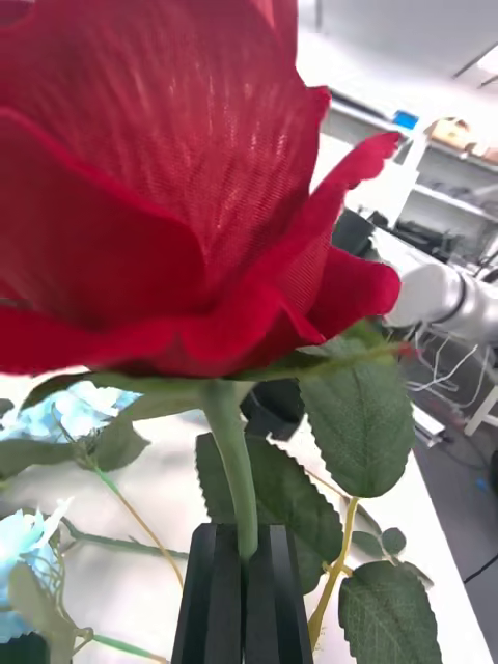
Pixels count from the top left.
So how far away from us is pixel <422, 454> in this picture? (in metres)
2.29 m

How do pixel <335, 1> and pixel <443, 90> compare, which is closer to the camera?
pixel <335, 1>

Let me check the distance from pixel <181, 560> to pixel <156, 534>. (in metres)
0.04 m

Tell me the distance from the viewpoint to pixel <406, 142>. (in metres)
4.91 m

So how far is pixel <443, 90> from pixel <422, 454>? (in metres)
4.50 m

